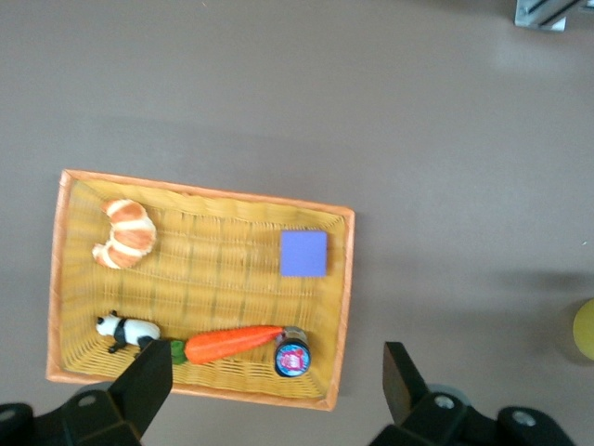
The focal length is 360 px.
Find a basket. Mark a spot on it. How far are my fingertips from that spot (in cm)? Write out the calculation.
Where the fingertips would meet: at (277, 363), depth ≈ 16.4 cm
Basket: at (209, 276), depth ≈ 54.1 cm
Ahead = object depth − fingertip depth = 54.1 − 16.4 = 37.7 cm
Right of the fingertips ≈ -12.6 cm
Down from the fingertips ≈ 1.2 cm
Distance = √(ahead² + right² + down²) = √(37.7² + (-12.6)² + 1.2²) = 39.8 cm
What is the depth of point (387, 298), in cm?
56.4
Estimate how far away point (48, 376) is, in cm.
47.5
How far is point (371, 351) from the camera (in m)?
0.565
